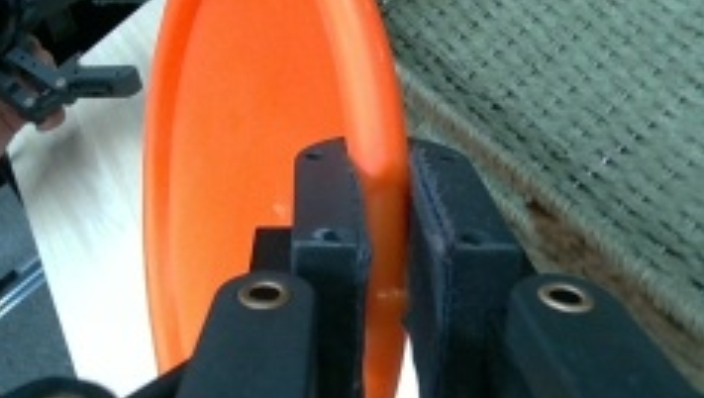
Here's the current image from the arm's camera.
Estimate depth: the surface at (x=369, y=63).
It's roughly 9.8cm from the lens.
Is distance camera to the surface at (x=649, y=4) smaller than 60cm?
yes
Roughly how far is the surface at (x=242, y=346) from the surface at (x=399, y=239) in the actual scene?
I get 3.6cm.
